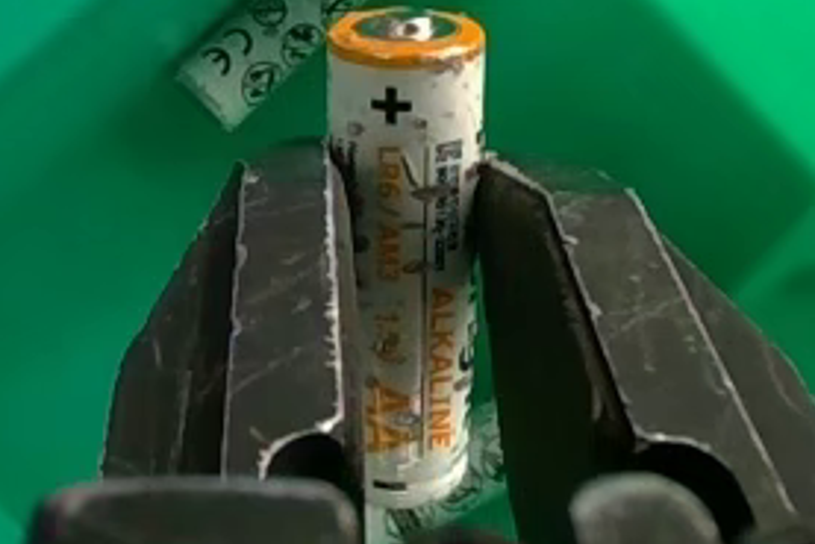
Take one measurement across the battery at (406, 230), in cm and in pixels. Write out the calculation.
Physical size ≈ 5.1 cm
Endpoints: (406, 7), (406, 516)
Apparent size = 516 − 7 = 509 px
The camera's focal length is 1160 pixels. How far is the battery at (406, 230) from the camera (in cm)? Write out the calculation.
Distance from the camera = focal length × physical size ÷ apparent size = 1160 × 5.1 ÷ 509 = 11.6 cm
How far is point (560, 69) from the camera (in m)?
0.21
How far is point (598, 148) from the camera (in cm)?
21.4
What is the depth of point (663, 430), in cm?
6.5
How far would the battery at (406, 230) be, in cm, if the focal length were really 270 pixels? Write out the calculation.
Distance from the camera = focal length × physical size ÷ apparent size = 270 × 5.1 ÷ 509 = 2.7 cm
